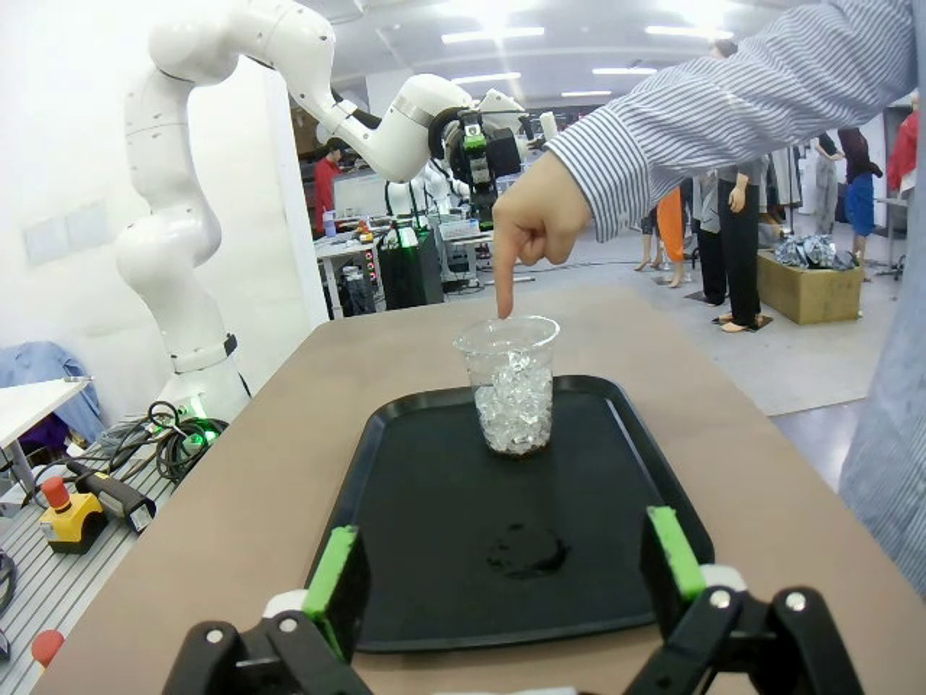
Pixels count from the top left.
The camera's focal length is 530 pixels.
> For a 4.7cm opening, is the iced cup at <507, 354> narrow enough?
No.
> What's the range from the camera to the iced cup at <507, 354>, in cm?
Estimated at 40.0cm.
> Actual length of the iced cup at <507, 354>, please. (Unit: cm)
Estimated 11.1cm.
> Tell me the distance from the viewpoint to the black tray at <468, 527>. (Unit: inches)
Roughly 14.2in.
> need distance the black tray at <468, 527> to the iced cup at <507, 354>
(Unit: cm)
They're about 13.3cm apart.
